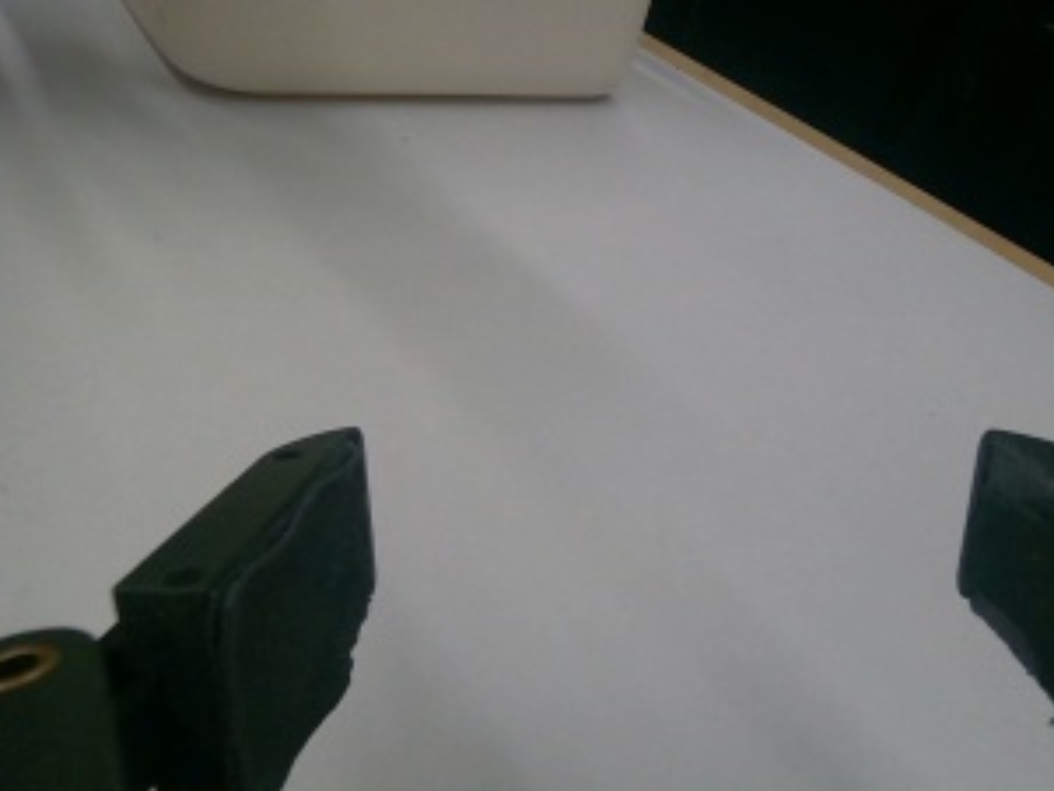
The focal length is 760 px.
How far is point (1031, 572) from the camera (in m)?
0.08
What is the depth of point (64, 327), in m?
0.20
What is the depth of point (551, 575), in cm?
17.8
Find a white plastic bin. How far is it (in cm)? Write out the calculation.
Location: (425, 47)
Edge pixels: (159, 49), (632, 49)
Size in pixels = 632 - 159 = 473 px
Physical size ≈ 22.9 cm
Distance = focal length * physical size / size in pixels = 760 * 22.9 / 473 = 36.8 cm
